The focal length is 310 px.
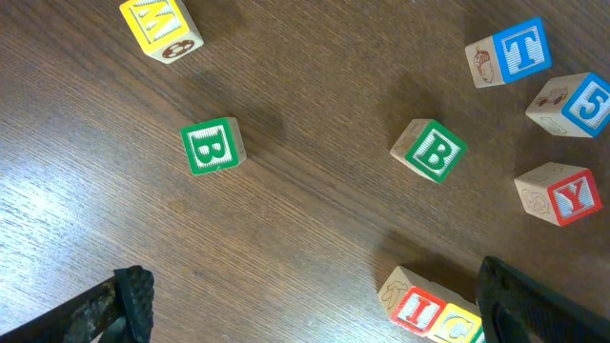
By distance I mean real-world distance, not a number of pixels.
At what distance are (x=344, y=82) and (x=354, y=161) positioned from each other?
5.6 cm

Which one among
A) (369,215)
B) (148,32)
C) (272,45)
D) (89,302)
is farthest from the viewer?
(369,215)

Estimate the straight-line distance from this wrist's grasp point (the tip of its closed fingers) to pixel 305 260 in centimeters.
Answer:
14.3

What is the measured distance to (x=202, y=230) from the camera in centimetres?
22.8

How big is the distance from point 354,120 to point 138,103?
0.492 feet

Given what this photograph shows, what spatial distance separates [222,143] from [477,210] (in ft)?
0.625

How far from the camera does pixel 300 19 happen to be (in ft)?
0.680

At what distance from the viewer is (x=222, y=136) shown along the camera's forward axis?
18.6 centimetres

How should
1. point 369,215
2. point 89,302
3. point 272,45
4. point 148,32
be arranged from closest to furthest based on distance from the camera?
point 89,302, point 148,32, point 272,45, point 369,215

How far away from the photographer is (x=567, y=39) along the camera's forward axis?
21.4 cm

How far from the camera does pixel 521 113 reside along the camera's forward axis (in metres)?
0.221

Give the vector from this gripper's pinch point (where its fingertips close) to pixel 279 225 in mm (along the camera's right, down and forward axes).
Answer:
(-18, 5, 134)

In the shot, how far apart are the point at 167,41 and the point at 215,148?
67 millimetres

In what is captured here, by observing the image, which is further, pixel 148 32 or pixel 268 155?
pixel 268 155

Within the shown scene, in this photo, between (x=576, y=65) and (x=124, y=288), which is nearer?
(x=124, y=288)

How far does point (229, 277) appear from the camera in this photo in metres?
0.235

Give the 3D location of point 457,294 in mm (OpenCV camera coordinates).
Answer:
(119, 96, 239)

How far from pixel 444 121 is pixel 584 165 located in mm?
114

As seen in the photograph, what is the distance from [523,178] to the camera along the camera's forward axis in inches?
8.77

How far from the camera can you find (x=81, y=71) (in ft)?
0.684

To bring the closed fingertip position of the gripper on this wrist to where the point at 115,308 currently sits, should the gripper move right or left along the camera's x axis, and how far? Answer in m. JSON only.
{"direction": "left", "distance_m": 0.045}

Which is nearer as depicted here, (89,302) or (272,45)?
(89,302)

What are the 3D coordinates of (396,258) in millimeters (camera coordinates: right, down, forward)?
(70, 66, 236)

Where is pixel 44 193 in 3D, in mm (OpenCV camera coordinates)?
(-188, 16, 221)

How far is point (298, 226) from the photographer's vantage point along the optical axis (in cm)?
23.0

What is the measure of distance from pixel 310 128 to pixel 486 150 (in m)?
0.130

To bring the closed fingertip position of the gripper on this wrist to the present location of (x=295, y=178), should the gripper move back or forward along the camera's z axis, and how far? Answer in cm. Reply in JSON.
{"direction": "forward", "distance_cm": 12.9}
